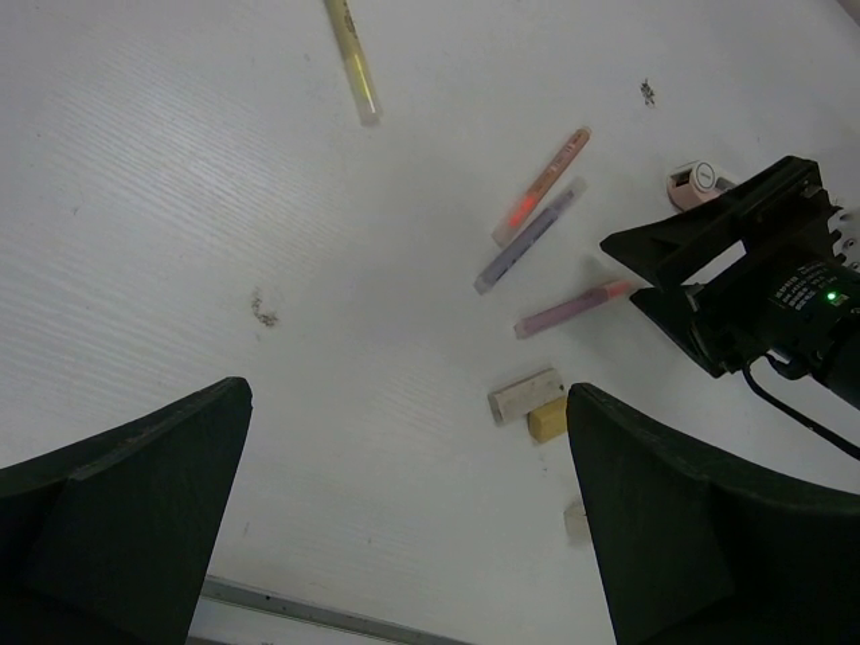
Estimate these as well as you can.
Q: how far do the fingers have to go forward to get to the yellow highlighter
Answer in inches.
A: 9.3 inches
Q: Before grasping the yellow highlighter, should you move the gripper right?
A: No
